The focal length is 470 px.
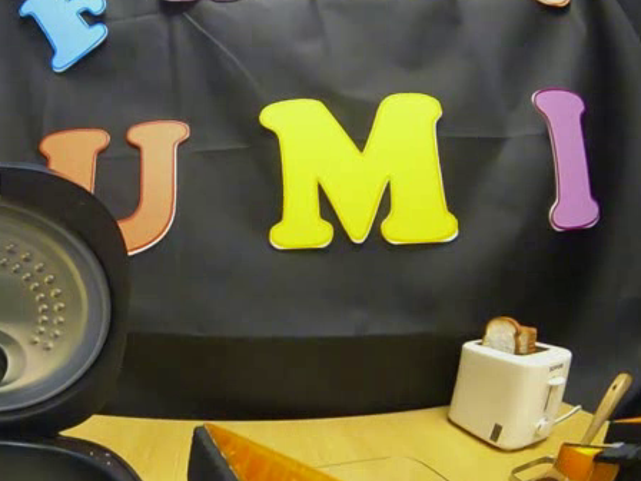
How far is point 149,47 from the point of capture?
804 mm

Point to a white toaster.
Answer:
(507, 391)

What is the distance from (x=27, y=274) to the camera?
253 millimetres

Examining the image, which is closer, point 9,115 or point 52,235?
point 52,235

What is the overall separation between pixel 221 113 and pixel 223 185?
0.499ft

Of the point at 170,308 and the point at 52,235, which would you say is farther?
the point at 170,308

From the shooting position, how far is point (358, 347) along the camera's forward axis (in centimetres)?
76.1

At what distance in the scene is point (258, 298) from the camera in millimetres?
751

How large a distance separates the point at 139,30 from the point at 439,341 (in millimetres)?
880

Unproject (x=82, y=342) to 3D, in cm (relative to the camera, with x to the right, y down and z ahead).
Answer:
(-16.9, 8.8, 29.2)

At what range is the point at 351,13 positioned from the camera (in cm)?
79.2

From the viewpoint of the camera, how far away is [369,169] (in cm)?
76.7

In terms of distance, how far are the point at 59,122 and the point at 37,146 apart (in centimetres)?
7.4

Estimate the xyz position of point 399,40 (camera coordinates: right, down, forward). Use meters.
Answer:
(0.192, -0.400, 0.785)

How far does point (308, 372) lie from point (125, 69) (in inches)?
29.08

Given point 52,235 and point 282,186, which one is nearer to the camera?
point 52,235

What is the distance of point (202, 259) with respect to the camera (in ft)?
2.467

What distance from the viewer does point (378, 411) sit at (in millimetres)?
782
